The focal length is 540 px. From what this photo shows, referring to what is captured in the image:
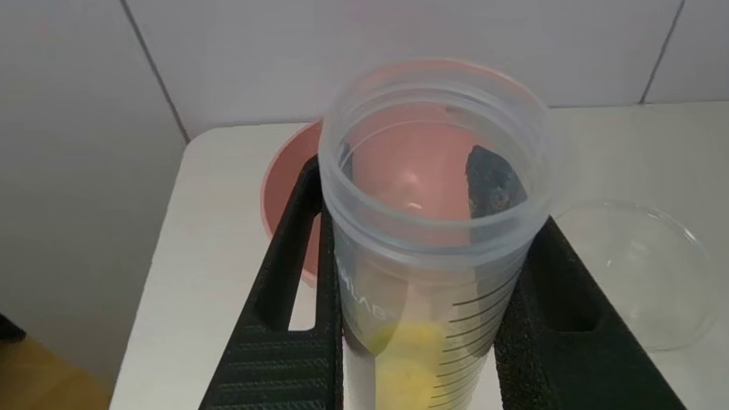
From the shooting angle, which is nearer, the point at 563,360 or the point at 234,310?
the point at 563,360

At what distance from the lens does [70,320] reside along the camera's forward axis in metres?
0.830

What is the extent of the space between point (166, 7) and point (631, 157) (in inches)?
14.61

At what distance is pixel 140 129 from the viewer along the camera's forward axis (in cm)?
48.4

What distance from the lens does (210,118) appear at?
1.548ft

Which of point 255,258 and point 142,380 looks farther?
point 255,258

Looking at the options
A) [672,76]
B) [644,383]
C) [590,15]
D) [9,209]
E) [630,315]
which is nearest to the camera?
[644,383]

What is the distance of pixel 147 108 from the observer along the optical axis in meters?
0.462

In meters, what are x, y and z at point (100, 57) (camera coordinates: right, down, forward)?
(-0.209, -0.117, 0.416)

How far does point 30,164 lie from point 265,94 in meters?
0.267

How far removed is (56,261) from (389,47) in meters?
0.533

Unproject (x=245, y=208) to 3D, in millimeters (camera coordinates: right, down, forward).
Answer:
(-95, 2, 425)

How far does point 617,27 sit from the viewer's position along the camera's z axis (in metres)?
0.390

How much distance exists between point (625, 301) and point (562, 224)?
0.220 feet

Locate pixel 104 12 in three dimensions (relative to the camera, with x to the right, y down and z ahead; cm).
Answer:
(-19.1, -14.1, 38.3)

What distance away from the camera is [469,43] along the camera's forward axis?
40.4 cm

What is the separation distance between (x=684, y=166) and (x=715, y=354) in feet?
0.491

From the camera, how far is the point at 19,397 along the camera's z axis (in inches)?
45.80

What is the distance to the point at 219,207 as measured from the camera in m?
0.428

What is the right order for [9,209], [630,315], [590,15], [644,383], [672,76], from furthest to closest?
[9,209]
[672,76]
[590,15]
[630,315]
[644,383]

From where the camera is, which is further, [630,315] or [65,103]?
[65,103]

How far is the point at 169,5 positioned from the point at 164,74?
0.223ft

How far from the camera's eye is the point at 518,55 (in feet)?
1.352
